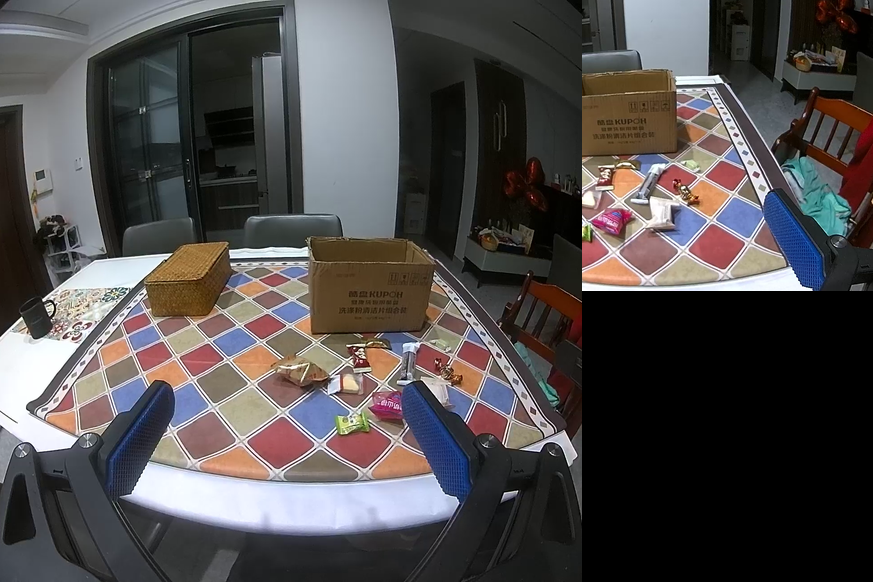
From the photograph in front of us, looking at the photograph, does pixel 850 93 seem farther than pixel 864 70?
Yes

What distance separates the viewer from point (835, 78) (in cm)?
247.4

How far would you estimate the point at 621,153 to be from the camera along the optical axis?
0.490 m

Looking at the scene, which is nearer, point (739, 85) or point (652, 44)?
point (652, 44)

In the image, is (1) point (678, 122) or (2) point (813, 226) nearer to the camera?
(2) point (813, 226)

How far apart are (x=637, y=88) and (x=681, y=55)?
1164 millimetres

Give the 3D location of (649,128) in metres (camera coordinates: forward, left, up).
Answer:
(0.469, 0.159, 0.034)

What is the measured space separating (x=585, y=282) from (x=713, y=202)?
0.255 metres

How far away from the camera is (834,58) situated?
248.6 centimetres

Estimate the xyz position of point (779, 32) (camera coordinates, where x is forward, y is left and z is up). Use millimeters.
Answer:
(2713, -714, 1360)

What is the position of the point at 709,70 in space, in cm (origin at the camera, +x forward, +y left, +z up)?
(173.7, 12.5, 56.1)

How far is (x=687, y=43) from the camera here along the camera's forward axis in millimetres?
1564

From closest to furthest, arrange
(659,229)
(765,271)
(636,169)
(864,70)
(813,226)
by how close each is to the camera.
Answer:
(813,226) < (765,271) < (659,229) < (636,169) < (864,70)

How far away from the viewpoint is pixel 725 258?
1.095ft

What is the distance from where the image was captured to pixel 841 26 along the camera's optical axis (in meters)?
2.202

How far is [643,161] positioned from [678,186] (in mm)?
115

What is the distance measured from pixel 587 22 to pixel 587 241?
3.570 metres

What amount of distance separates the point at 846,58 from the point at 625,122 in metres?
2.835

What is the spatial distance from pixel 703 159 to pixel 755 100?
2119 millimetres

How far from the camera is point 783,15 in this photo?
2527 mm

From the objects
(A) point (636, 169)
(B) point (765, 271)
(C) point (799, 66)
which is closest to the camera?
(B) point (765, 271)

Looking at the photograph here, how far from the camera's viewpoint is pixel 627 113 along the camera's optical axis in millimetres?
434

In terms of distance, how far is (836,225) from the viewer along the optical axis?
63.1cm
